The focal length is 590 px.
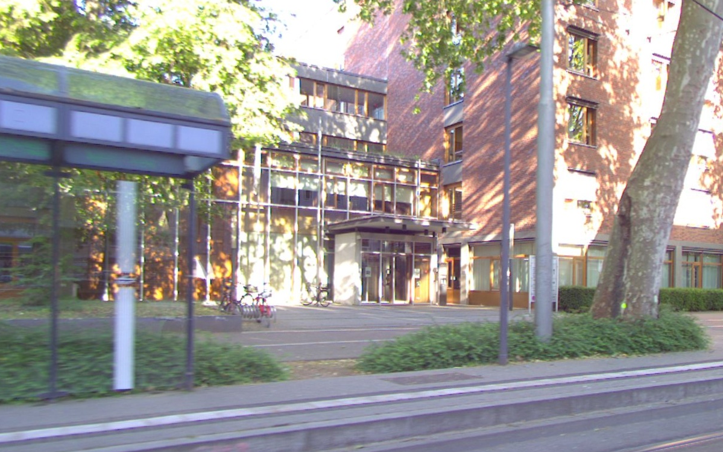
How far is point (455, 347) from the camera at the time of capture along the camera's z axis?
8.88 metres

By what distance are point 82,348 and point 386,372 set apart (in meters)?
3.67

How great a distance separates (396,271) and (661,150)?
2128 cm

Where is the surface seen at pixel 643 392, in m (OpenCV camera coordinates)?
(3.30, 1.86, 6.73)

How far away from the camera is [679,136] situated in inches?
415

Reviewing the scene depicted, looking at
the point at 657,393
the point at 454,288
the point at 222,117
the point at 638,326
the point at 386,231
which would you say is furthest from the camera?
the point at 454,288

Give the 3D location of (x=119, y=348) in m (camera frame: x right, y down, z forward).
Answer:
(-2.51, 1.23, 6.14)

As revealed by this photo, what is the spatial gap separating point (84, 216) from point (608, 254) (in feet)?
44.0

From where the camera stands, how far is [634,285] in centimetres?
1062

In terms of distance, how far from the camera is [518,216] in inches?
1051

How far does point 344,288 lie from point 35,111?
75.9 ft

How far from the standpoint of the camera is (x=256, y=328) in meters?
14.8

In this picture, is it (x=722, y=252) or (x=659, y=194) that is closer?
(x=659, y=194)

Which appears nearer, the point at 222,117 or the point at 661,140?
the point at 222,117

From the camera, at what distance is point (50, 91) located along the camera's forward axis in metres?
4.84

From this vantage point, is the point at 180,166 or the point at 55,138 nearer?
the point at 55,138

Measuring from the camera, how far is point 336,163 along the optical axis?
3016 cm

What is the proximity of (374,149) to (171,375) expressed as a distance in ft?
80.9

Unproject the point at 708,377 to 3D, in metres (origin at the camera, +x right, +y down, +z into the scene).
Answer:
(4.42, 1.85, 7.32)

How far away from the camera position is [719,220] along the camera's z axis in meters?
31.9

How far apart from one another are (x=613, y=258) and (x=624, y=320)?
1222 millimetres

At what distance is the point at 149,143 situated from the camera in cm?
510

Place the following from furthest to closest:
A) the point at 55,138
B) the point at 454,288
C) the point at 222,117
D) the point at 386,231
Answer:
the point at 454,288 → the point at 386,231 → the point at 222,117 → the point at 55,138
